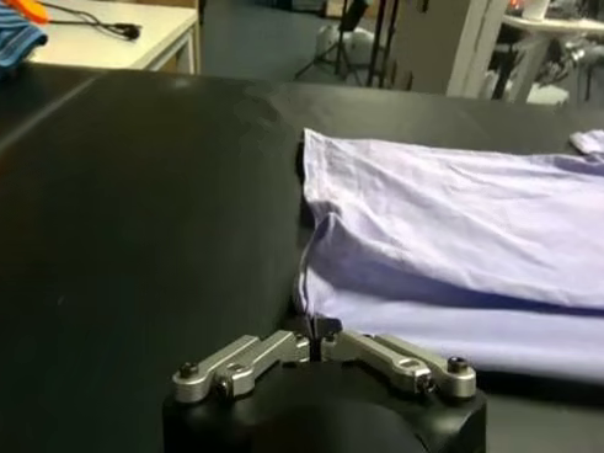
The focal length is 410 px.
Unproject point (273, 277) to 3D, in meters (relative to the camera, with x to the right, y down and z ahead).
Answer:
(-0.019, 0.034, 0.273)

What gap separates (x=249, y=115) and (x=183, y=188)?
18.0 centimetres

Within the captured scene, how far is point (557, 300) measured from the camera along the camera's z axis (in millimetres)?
265

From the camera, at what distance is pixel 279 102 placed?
537mm

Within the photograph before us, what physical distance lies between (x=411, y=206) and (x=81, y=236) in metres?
0.260

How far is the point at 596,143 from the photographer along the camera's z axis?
19.37 inches

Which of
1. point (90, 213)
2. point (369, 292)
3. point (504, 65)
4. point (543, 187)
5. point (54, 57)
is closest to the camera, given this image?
point (369, 292)

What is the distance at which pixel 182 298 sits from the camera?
0.826 ft

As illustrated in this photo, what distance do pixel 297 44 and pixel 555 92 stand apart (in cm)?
247.7

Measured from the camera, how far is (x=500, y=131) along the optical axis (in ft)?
1.709

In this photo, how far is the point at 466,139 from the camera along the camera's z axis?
1.609 feet

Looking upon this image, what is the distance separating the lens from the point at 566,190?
0.398 m

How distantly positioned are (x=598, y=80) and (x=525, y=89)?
3.053 meters

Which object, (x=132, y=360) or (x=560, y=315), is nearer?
(x=132, y=360)

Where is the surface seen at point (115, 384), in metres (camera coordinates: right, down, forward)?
(-0.095, 0.080, 0.201)

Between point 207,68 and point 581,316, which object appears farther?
point 207,68

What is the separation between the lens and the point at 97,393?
0.646ft

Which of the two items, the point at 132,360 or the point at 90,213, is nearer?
the point at 132,360

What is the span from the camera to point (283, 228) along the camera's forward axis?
0.319m

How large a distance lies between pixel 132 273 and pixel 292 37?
4628mm

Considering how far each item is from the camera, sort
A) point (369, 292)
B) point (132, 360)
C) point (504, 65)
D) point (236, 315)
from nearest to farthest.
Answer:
point (132, 360)
point (236, 315)
point (369, 292)
point (504, 65)

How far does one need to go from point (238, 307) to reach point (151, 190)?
0.157 m

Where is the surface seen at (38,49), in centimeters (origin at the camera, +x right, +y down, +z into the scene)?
(-43.4, -29.0, 65.1)
